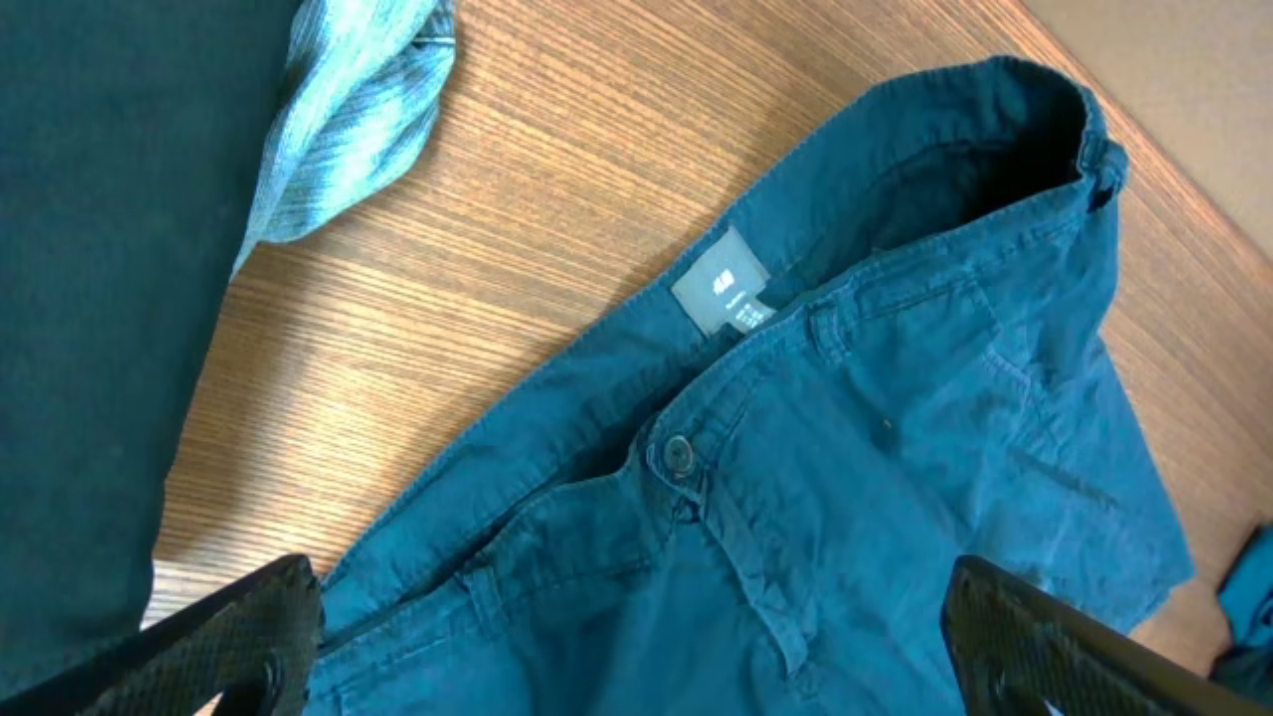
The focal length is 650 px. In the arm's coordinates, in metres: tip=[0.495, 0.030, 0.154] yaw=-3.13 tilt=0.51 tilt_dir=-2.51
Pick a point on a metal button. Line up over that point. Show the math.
Metal button: at (679, 450)
Spot straight below the gripper: (454, 378)
Offset right in the picture ≈ 0.077 m
Offset up in the picture ≈ -0.026 m
Picture right, in the arm's axes = (cos(yaw), sin(yaw)) = (cos(-3.13), sin(-3.13)) = (-1.000, -0.012)
Picture up, in the arm's axes = (-sin(yaw), cos(yaw)) = (0.012, -1.000)
Move = offset right * picture right + offset up * picture up = 0.077 * (-1.000, -0.012) + (-0.026) * (0.012, -1.000) = (-0.077, 0.025) m
Target = tip + move = (0.495, 0.030) + (-0.077, 0.025) = (0.418, 0.055) m
Distance to move = sqrt((-0.077)^2 + 0.025^2) = 0.081 m
Lined up before the move (within 0.02 m)? 0.081 >= 0.02, so no
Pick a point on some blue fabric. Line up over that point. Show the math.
Blue fabric: at (372, 46)
Spot straight below the gripper: (454, 378)
Offset right in the picture ≈ -0.026 m
Offset up in the picture ≈ 0.103 m
Picture right, in the arm's axes = (cos(yaw), sin(yaw)) = (cos(-3.13), sin(-3.13)) = (-1.000, -0.012)
Picture up, in the arm's axes = (-sin(yaw), cos(yaw)) = (0.012, -1.000)
Move = offset right * picture right + offset up * picture up = -0.026 * (-1.000, -0.012) + 0.103 * (0.012, -1.000) = (0.027, -0.103) m
Target = tip + move = (0.495, 0.030) + (0.027, -0.103) = (0.522, -0.073) m
Distance to move = sqrt(0.027^2 + (-0.103)^2) = 0.106 m
Lined up before the move (within 0.02 m)? 0.106 >= 0.02, so no
